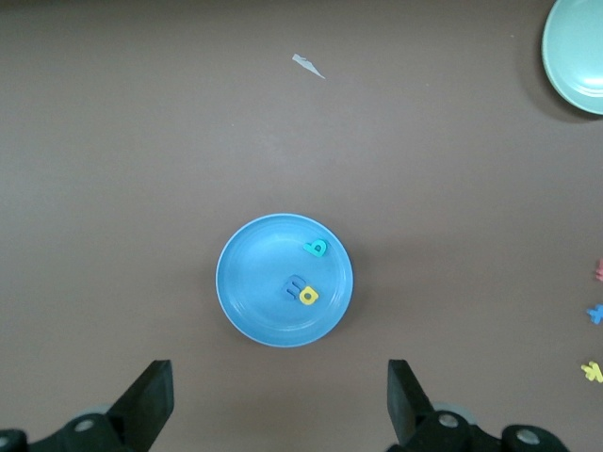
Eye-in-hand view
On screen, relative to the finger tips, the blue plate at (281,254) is higher.
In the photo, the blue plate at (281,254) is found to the left of the gripper.
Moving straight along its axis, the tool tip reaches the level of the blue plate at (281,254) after 37.9 centimetres.
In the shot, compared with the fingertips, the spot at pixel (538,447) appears lower.
